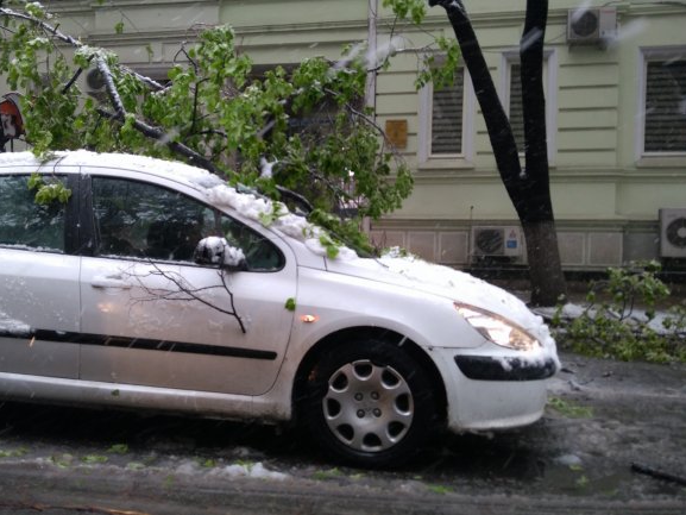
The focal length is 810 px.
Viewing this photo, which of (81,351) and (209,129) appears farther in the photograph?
(209,129)

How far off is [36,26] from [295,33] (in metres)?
7.80

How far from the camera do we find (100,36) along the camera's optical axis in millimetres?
15096

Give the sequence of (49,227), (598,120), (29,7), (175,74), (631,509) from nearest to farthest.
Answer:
(631,509), (49,227), (175,74), (29,7), (598,120)

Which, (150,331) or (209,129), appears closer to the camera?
(150,331)

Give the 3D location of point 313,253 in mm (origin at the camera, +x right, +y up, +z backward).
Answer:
(-165, 20, -4435)

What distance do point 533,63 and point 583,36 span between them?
4006mm

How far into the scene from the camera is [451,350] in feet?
13.7

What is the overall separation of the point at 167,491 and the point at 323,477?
808 mm

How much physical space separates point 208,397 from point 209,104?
2139 millimetres

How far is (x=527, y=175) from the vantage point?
9.96 m

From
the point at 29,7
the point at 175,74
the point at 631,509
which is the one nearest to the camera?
the point at 631,509

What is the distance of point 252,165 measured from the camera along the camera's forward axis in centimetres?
548

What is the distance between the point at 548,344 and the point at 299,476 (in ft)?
5.18

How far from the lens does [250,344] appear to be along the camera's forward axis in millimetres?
4308

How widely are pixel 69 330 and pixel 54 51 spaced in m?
3.31

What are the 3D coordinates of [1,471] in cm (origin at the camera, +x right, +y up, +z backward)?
(-177, -111, -409)

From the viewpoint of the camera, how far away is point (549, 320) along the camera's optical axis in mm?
8797

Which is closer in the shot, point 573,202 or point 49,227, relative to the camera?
point 49,227

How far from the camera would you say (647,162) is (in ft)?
44.1

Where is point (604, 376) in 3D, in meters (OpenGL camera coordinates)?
(2.21, -1.01, -6.93)

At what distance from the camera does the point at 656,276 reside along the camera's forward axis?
12957 millimetres

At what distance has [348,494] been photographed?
3946 mm
